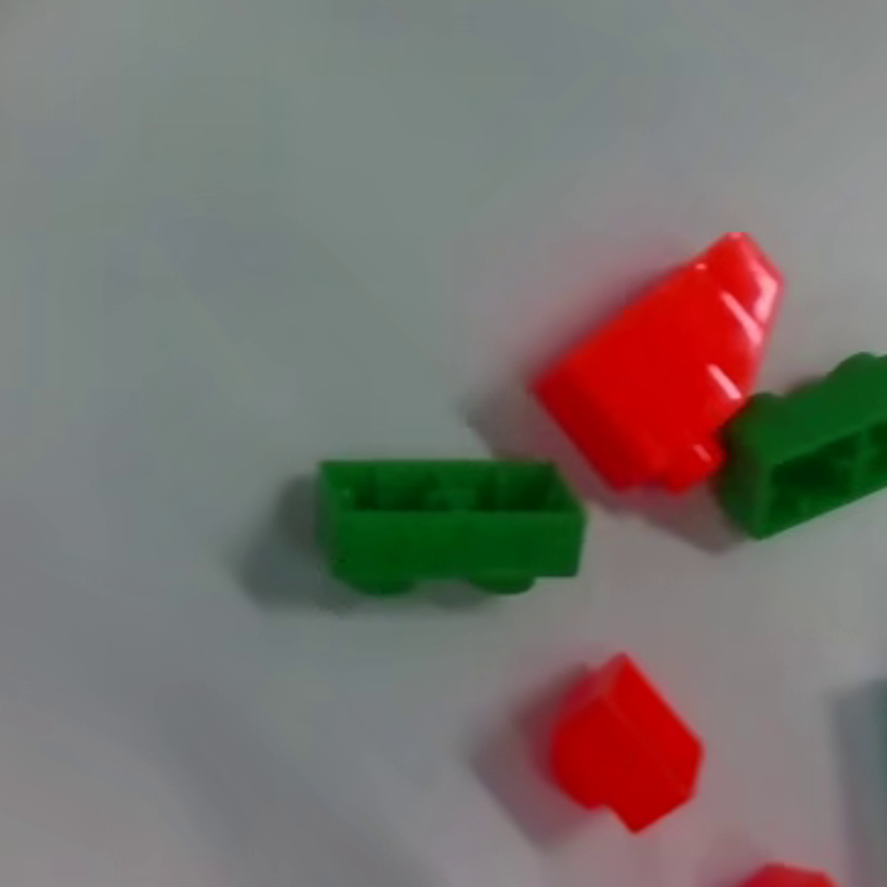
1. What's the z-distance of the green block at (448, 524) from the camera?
Looks like 180 mm.
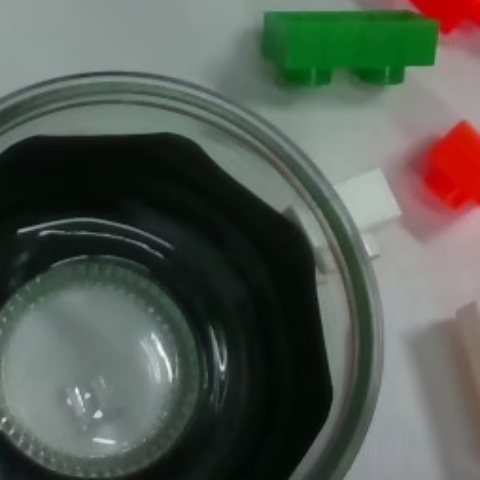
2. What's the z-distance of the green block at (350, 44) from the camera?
Looks like 224 mm.
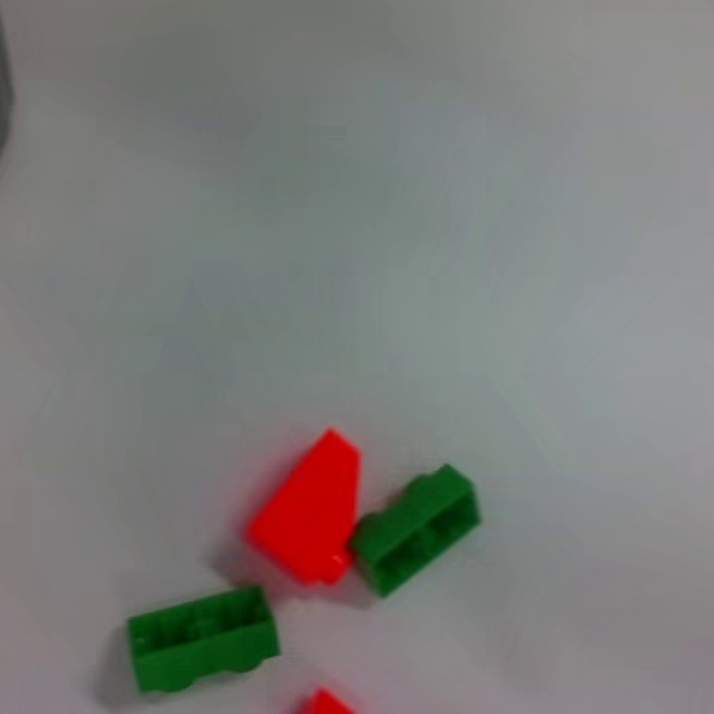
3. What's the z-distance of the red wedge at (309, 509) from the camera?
Looks like 209 mm.
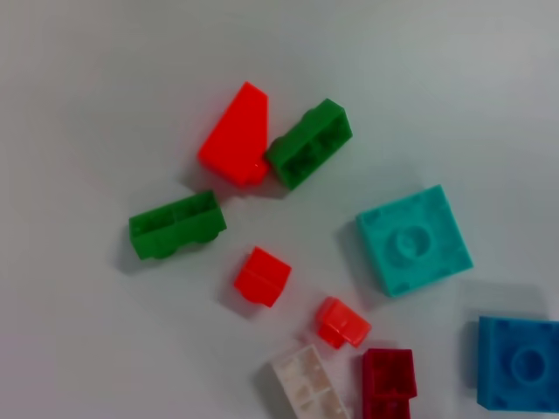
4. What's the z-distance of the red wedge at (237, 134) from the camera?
Looks like 183 mm.
